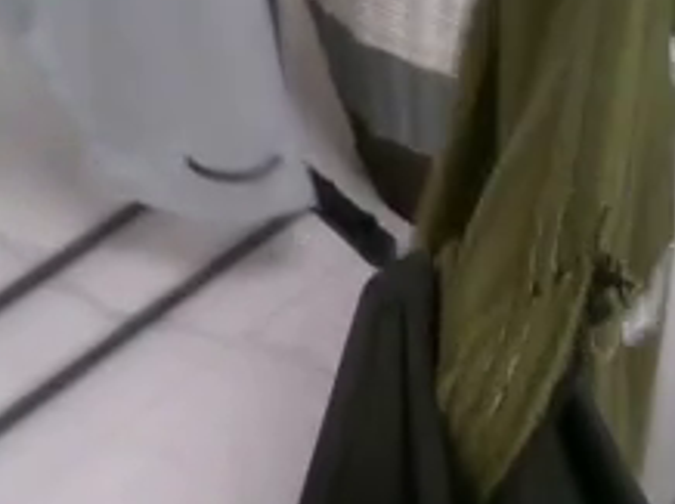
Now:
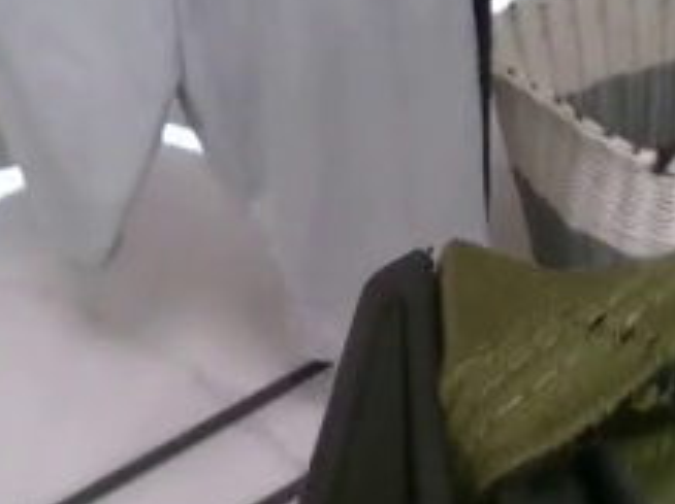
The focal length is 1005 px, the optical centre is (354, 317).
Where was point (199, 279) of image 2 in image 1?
out of view
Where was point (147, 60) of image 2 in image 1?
out of view
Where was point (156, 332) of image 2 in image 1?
out of view
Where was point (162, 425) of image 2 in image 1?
out of view
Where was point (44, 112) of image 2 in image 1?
out of view
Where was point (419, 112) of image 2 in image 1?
out of view
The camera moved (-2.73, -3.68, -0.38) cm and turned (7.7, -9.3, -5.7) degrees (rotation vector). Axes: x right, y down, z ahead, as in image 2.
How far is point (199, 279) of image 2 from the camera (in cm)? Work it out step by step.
Match in image 1: out of view, so can't triangulate
Estimated depth ≈ 145.2 cm
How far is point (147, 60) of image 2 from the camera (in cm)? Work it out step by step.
Match in image 1: out of view, so can't triangulate
Estimated depth ≈ 80.1 cm
